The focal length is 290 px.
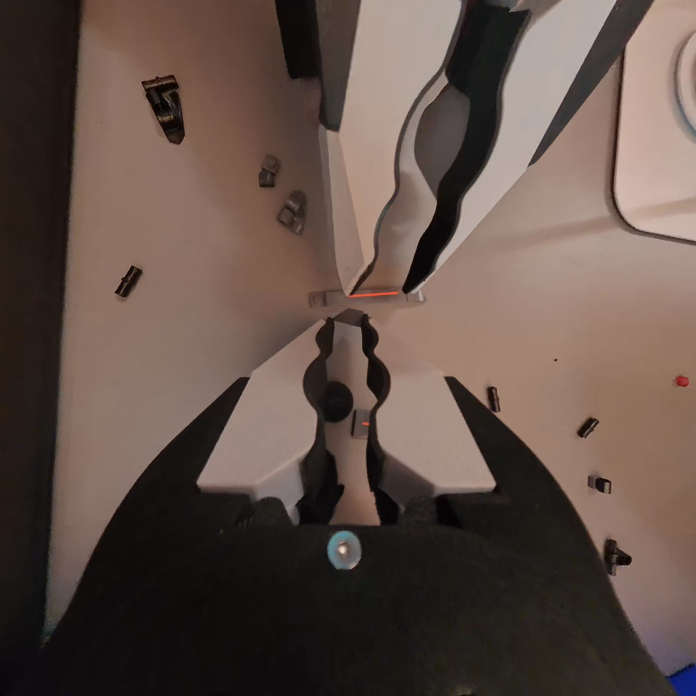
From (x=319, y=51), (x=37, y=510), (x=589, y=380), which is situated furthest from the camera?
(x=589, y=380)

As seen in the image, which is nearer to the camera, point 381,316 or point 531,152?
point 531,152

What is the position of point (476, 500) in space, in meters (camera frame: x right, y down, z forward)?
(0.027, 0.032, 0.061)

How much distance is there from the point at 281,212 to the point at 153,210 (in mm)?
64

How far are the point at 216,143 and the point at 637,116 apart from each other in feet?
0.934

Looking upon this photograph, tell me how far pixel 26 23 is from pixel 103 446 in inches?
7.43

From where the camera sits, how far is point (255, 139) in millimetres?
159

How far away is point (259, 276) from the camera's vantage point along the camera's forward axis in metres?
0.161

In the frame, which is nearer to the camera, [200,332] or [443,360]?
[200,332]

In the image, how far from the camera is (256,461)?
0.068 meters

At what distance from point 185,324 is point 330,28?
13.4 centimetres

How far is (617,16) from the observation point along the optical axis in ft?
0.263

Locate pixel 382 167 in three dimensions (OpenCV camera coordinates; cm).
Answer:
(1.1, -5.6, 9.0)

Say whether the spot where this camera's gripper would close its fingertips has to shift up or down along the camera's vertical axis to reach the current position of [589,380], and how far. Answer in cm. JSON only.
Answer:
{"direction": "down", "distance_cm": 3.8}

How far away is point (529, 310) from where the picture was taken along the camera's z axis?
0.644ft

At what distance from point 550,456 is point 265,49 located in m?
0.303

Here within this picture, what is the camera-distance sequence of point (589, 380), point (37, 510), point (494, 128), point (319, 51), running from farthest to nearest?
1. point (589, 380)
2. point (37, 510)
3. point (494, 128)
4. point (319, 51)

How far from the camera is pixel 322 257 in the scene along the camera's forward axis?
0.168 meters

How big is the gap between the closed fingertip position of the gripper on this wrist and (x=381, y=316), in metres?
0.031

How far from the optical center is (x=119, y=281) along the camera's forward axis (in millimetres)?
147

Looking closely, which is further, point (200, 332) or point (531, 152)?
point (200, 332)

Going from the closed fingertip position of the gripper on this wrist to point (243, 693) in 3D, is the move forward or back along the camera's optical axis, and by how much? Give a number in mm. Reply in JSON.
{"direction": "back", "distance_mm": 116}

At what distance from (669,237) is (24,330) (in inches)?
15.77

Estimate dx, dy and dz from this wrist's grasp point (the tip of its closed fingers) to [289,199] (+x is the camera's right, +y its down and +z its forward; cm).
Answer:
(-3.2, -6.5, 0.4)

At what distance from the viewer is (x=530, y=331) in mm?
197

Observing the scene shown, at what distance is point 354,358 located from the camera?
17.3cm

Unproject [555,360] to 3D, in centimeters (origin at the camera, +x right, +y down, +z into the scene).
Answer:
(14.3, 0.9, 20.1)
